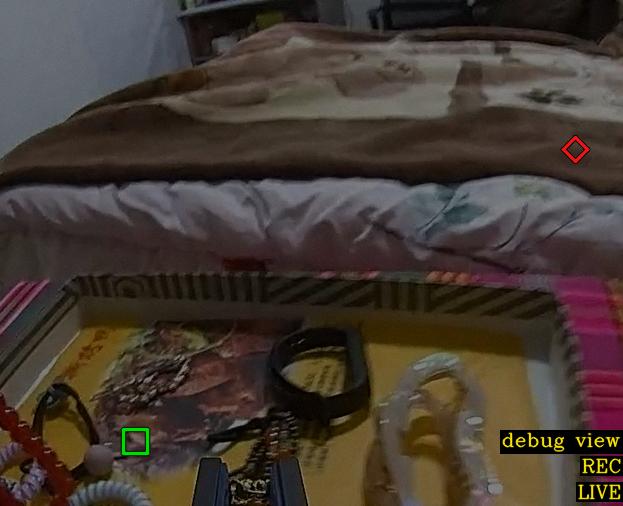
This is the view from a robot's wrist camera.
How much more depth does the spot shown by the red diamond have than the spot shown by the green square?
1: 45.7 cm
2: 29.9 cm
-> 1
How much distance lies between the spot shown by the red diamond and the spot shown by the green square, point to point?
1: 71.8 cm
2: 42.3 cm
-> 1
